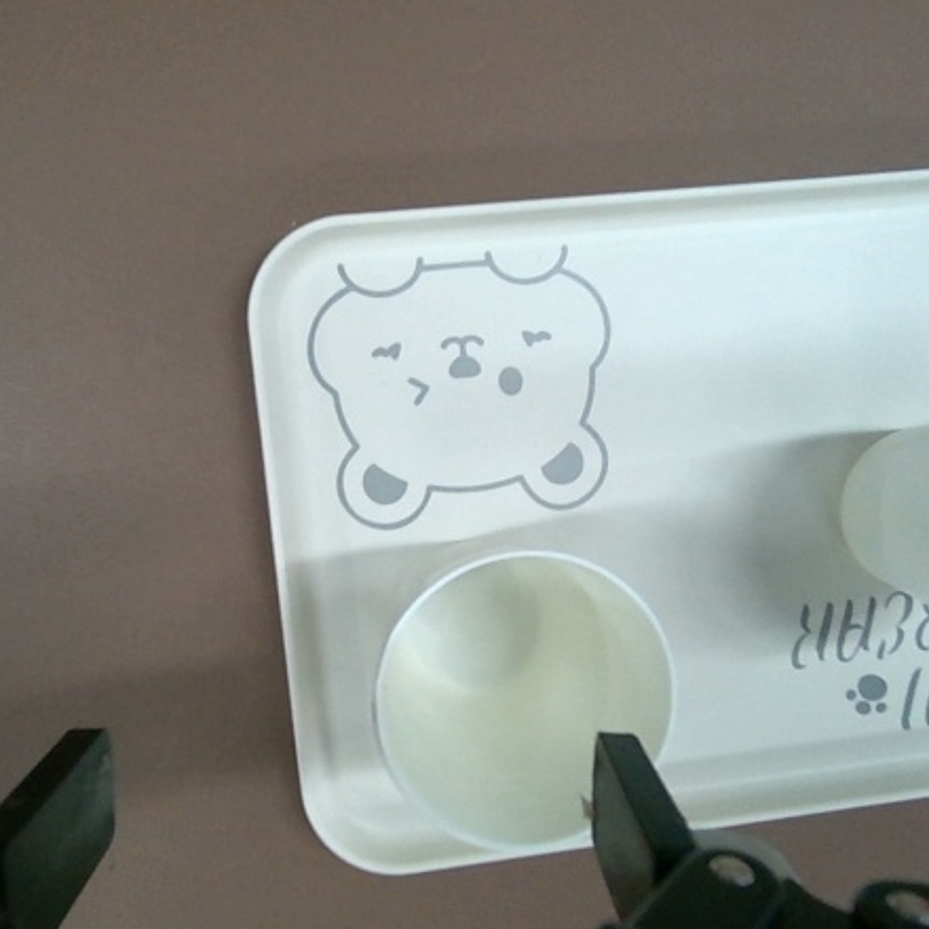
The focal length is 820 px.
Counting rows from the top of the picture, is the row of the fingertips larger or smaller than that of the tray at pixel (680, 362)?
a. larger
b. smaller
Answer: a
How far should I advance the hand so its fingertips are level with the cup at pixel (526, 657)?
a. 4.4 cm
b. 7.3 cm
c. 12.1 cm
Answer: c
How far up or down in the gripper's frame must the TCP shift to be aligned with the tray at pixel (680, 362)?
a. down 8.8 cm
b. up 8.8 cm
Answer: b
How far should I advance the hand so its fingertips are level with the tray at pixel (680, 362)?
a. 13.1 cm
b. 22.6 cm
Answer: a
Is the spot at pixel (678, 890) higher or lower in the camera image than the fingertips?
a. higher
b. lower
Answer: b
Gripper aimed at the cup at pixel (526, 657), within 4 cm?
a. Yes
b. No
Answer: b
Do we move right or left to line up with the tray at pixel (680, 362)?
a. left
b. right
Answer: b
